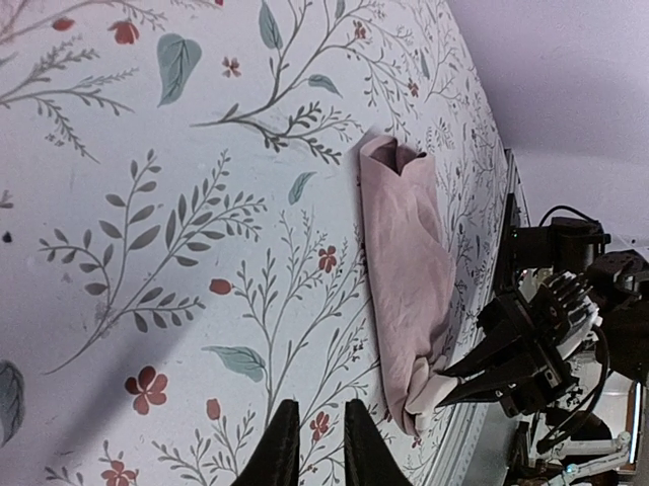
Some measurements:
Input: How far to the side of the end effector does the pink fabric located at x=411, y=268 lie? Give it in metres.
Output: It's 0.058 metres right.
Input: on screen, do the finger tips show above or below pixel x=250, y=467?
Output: In the camera image, the finger tips are above pixel x=250, y=467.
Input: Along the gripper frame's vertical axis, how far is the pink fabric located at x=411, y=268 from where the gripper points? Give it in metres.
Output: It's 0.026 metres down in the gripper's frame.
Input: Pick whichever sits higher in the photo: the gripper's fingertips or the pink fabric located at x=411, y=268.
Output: The pink fabric located at x=411, y=268 is higher in the photo.
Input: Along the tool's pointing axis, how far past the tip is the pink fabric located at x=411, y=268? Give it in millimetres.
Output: 129 millimetres along the approach axis.
